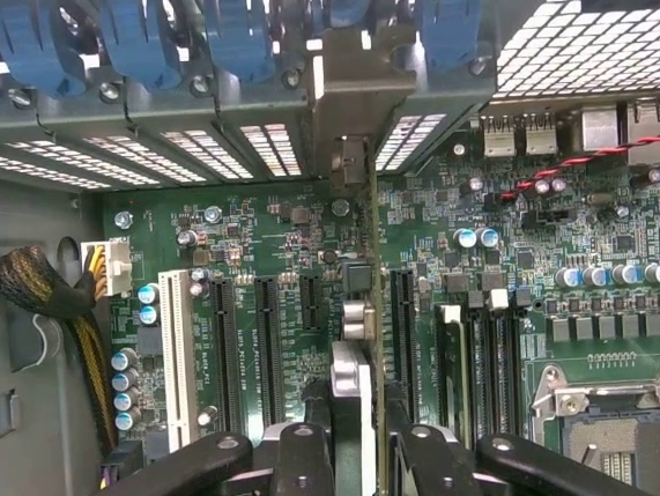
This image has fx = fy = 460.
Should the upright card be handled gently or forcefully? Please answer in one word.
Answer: Gently
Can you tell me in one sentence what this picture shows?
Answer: It shows the inside of a computer case with a green circuit board, expansion slots and cables, while a dark gripper at the bottom holds an upright card.
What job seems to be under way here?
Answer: Inserting or removing an expansion card
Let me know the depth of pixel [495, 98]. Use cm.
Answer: 17.6cm.
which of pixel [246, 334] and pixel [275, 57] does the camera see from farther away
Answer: Pixel [246, 334].
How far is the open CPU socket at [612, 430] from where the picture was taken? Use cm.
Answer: 20.9cm.
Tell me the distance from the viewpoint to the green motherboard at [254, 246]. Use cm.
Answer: 21.1cm.
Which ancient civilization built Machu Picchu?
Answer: The Inca
